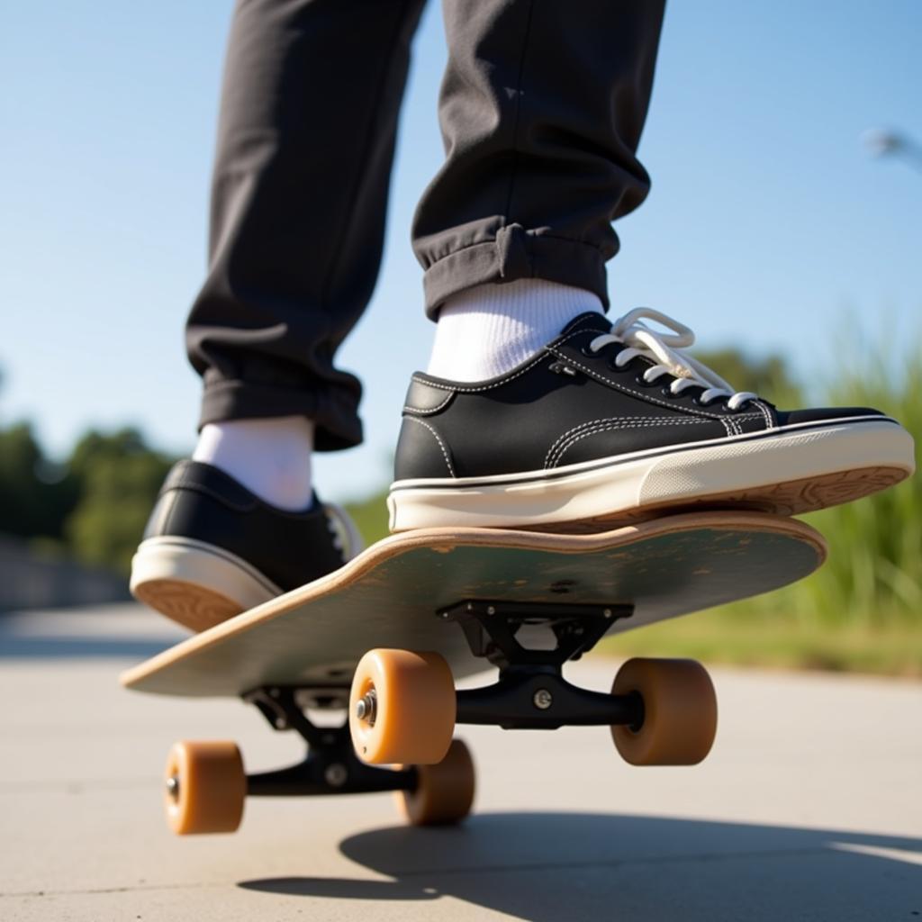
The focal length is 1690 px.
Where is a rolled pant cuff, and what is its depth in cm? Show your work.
Position in the image: (516, 265)
Edges: (424, 274), (609, 257)
Apparent span = sqrt((609 - 424)**2 + (274 - 257)**2) = 186 px
Real span ~ 10.5 cm
Depth = focal length * real span / apparent span = 1690 * 10.5 / 186 = 95.4 cm
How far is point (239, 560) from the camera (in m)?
1.13
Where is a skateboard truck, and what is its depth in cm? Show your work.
Position in the image: (537, 667)
Edges: (438, 614), (643, 706)
Apparent span = sqrt((643 - 438)**2 + (706 - 614)**2) = 225 px
Real span ~ 12.8 cm
Depth = focal length * real span / apparent span = 1690 * 12.8 / 225 = 96.1 cm
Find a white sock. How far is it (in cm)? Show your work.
Position in the image: (501, 327)
Edges: (429, 357), (590, 292)
Apparent span = sqrt((590 - 429)**2 + (357 - 292)**2) = 174 px
Real span ~ 10.0 cm
Depth = focal length * real span / apparent span = 1690 * 10.0 / 174 = 97.1 cm
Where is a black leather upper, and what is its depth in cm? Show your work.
Position in the image: (564, 413)
Edges: (402, 424), (874, 413)
Apparent span = sqrt((874 - 402)**2 + (424 - 413)**2) = 472 px
Real span ~ 26.1 cm
Depth = focal length * real span / apparent span = 1690 * 26.1 / 472 = 93.5 cm
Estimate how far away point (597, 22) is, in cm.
96.6
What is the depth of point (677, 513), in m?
0.88
